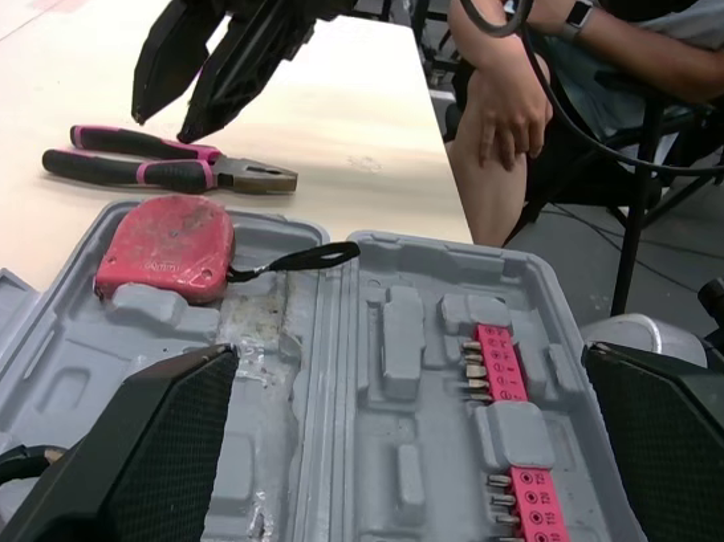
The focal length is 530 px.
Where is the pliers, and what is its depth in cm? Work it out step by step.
Location: (196, 168)
Endpoints: (49, 149), (296, 177)
Span in pixels = sqrt((296 - 49)^2 + (177 - 149)^2) = 249 px
Physical span: about 15.0 cm
Depth = focal length * physical span / span in pixels = 530 * 15.0 / 249 = 31.9 cm
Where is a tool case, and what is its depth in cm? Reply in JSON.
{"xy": [360, 456], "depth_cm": 19.7}
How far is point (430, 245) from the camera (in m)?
0.285
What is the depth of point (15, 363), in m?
0.201
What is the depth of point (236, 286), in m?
0.262
